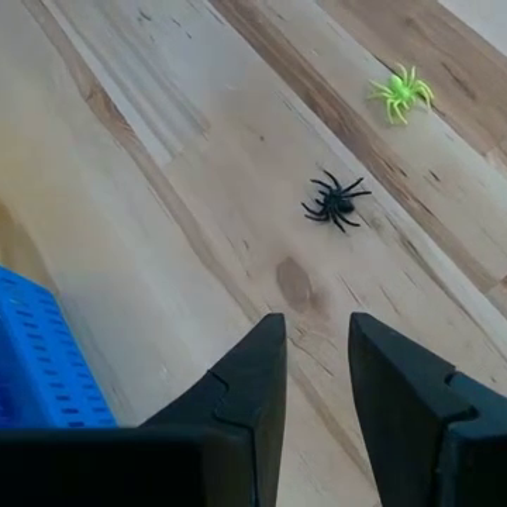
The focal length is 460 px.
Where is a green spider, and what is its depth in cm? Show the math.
Location: (406, 89)
Edges: (386, 104), (421, 81)
Span in the image = sqrt((421 - 386)**2 + (104 - 81)**2) = 42 px
Actual span ~ 2.2 cm
Depth = focal length * actual span / span in the image = 460 * 2.2 / 42 = 24.1 cm
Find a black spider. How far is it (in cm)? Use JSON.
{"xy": [337, 206], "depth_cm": 23.4}
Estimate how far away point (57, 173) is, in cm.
29.5
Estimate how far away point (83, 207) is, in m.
0.283
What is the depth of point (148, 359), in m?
0.248
